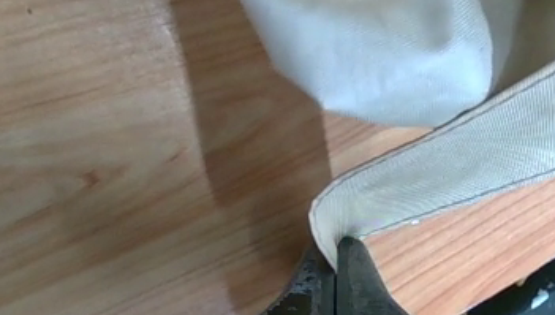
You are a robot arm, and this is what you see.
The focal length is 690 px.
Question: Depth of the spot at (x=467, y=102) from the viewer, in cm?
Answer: about 10.0 centimeters

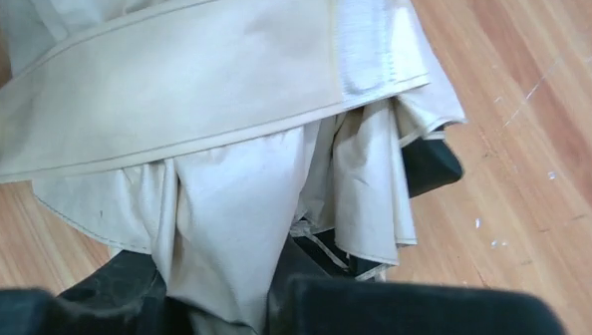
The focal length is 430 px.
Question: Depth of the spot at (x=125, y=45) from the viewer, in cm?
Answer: about 8.7 centimeters

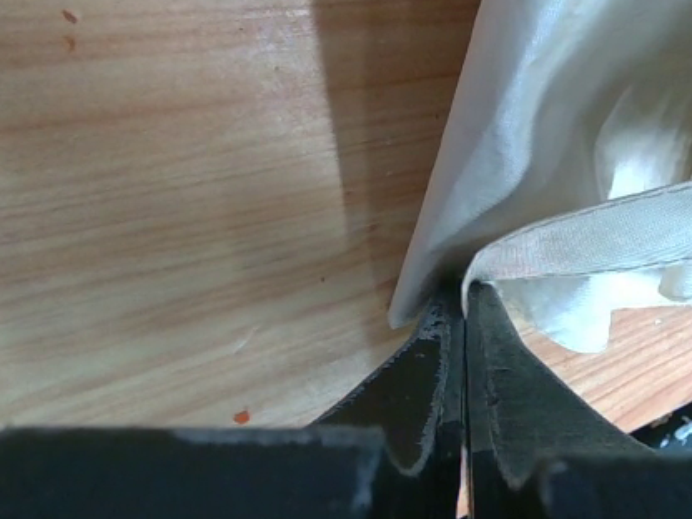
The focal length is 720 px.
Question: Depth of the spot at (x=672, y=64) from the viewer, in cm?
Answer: about 14.3 centimeters

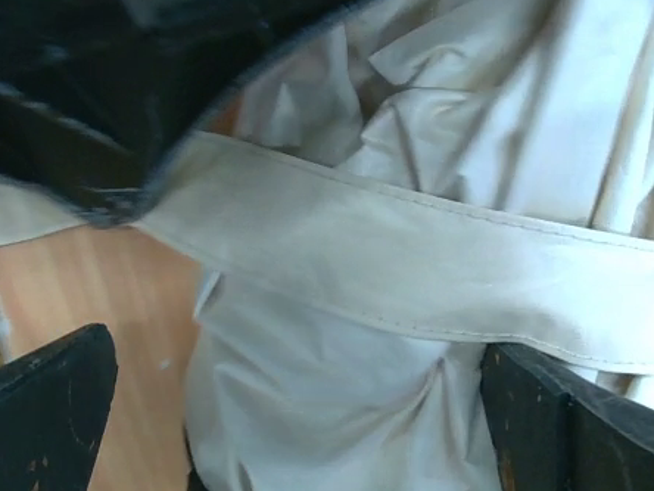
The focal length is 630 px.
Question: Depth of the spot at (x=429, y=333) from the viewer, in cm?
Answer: about 12.9 centimeters

